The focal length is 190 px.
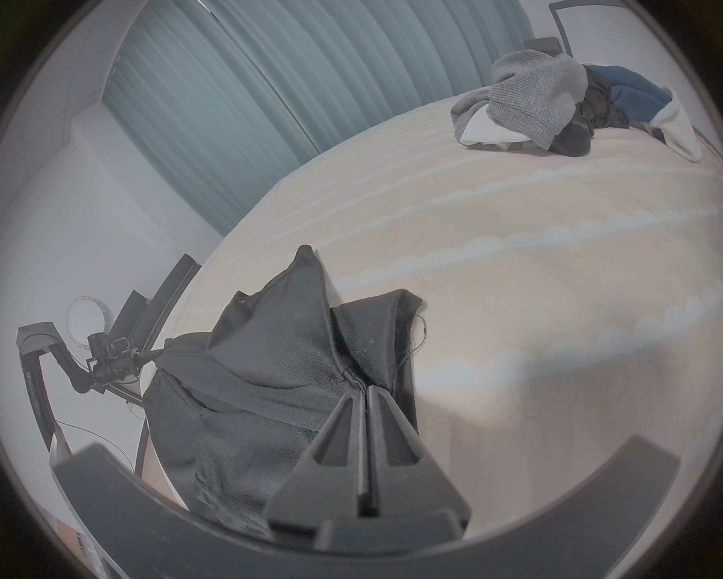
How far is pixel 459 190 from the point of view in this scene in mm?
166

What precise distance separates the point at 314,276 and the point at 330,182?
0.326 meters

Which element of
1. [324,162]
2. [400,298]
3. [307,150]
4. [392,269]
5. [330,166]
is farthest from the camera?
[307,150]

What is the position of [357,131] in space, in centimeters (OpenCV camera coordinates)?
(-2.9, -106.4, 109.0)

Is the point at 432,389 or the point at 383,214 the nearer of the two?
the point at 432,389

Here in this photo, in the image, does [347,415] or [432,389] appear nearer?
[347,415]

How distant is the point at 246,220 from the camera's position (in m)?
0.793

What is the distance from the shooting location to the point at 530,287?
8.7cm

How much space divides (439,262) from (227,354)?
0.205m

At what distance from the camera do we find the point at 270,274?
0.262 meters

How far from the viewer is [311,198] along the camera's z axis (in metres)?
0.396

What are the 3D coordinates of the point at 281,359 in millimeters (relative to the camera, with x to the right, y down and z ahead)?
(-57, 48, 127)

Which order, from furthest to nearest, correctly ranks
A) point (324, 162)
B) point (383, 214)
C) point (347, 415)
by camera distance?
point (324, 162) → point (383, 214) → point (347, 415)

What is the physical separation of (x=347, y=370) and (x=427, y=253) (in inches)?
3.87

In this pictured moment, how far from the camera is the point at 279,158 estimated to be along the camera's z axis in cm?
128.4

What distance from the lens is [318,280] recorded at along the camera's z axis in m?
0.177

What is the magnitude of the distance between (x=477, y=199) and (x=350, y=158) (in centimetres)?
47.2

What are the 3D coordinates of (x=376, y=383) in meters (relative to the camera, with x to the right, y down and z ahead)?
(0.007, 0.047, 0.093)

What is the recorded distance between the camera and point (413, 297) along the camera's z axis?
117 mm

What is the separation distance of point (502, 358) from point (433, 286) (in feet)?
0.195

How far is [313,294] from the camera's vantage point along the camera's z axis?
0.536 ft

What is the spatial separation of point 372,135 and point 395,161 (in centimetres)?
48.7

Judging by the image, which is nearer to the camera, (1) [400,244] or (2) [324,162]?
(1) [400,244]
